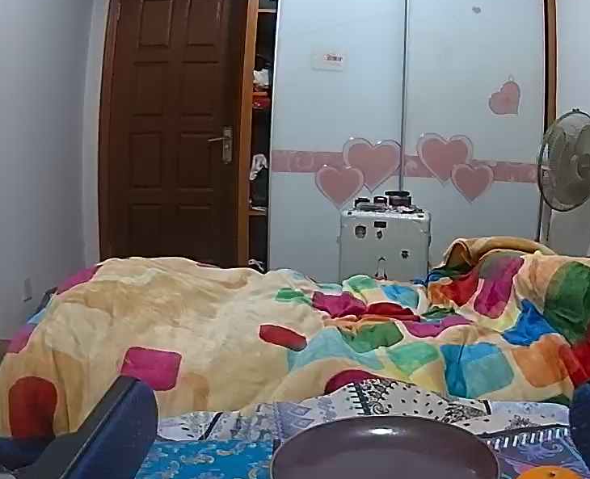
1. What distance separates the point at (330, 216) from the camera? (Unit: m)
About 2.294 metres.
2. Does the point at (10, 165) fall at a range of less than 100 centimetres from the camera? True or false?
False.
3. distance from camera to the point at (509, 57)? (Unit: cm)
About 221.1 centimetres.
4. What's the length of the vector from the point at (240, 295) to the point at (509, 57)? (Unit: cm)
About 194.1 centimetres.
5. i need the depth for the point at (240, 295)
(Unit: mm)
About 1069 millimetres.
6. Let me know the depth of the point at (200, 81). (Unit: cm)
About 274.4 centimetres.
